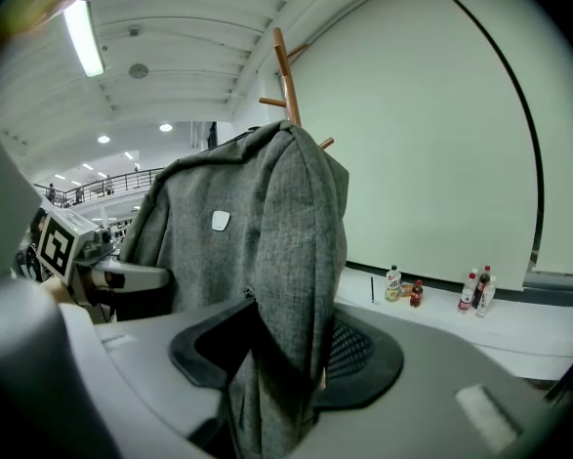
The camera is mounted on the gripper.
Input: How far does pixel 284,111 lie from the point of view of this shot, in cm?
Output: 133.6cm
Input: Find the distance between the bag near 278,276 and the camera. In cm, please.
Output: 9.5cm
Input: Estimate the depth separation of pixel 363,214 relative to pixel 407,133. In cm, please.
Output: 37.0cm
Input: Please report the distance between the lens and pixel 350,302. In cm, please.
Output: 88.0cm
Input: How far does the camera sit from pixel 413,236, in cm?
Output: 71.6cm
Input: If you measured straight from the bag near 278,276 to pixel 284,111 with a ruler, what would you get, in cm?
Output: 179.5cm
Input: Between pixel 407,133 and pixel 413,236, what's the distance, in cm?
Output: 60.0cm
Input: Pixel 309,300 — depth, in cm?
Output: 8.6cm
